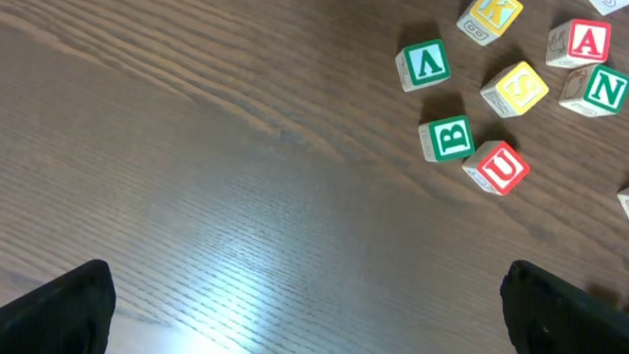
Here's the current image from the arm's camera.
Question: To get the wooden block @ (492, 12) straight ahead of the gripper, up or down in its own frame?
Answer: up

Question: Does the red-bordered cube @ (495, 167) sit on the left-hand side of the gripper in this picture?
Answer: no

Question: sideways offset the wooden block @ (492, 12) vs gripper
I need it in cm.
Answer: 14.2 right

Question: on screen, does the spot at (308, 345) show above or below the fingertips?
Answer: below

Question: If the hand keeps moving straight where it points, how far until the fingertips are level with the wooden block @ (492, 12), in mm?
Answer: 240

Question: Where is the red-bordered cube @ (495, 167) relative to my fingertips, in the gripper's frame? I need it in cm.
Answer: 14.3 right, 7.3 down, 18.7 forward

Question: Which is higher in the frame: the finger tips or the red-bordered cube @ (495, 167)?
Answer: the red-bordered cube @ (495, 167)

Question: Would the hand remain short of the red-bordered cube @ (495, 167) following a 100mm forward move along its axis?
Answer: yes

